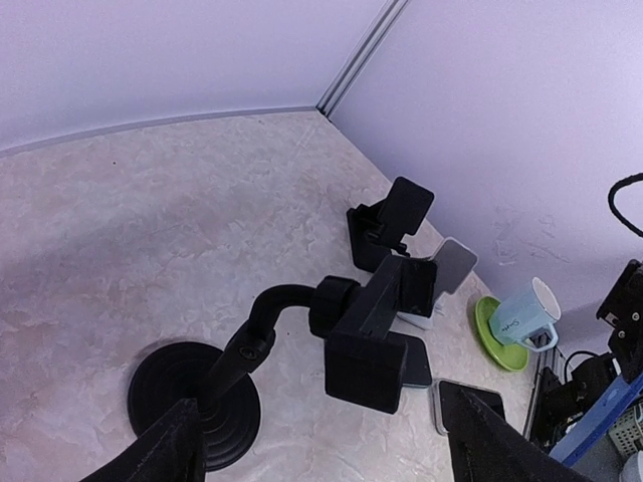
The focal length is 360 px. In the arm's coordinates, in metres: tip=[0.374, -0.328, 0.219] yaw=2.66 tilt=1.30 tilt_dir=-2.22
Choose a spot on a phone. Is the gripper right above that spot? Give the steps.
Phone: pixel (445, 389)
Going straight down, the gripper lands at: (193, 477)
Offset right in the image: about 0.288 m
Offset up in the image: about 0.125 m
Image right, in the arm's axes = (cos(yaw), sin(yaw)) = (cos(2.66), sin(2.66)) = (-0.886, 0.463)
Image up, in the arm's axes = (-sin(yaw), cos(yaw)) = (-0.463, -0.886)
Move = offset right * image right + offset up * image up = 0.288 * (-0.886, 0.463) + 0.125 * (-0.463, -0.886) = (-0.313, 0.023) m
New position = tip + move = (0.374, -0.328) + (-0.313, 0.023) = (0.061, -0.305) m
Distance to move = sqrt((-0.313)^2 + 0.023^2) = 0.314 m
Lined up (within 0.02 m)? 0.314 >= 0.02, so no
